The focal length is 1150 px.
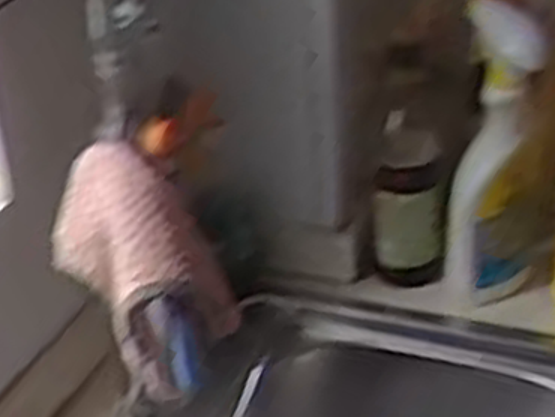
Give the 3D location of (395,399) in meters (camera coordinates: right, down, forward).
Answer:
(0.116, 0.189, 1.141)

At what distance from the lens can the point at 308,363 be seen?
1104 mm

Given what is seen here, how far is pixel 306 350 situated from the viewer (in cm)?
114.6

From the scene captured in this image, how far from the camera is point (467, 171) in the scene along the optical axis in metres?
1.077

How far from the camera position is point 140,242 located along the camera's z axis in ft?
2.030

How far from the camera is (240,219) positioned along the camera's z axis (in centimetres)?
105.8

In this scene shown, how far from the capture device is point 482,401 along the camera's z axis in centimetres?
112.1

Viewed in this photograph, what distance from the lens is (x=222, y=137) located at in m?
1.096

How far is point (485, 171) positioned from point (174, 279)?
1.722ft

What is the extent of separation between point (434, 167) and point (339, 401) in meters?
0.250

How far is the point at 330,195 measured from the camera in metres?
1.183

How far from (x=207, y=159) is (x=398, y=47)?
22.7 cm

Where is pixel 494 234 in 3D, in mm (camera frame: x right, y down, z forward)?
(197, 25, 1077)

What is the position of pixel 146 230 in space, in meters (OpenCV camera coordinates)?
(-0.071, 0.012, 0.620)

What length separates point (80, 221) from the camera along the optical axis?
68.7 centimetres

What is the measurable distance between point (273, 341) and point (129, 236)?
541 mm
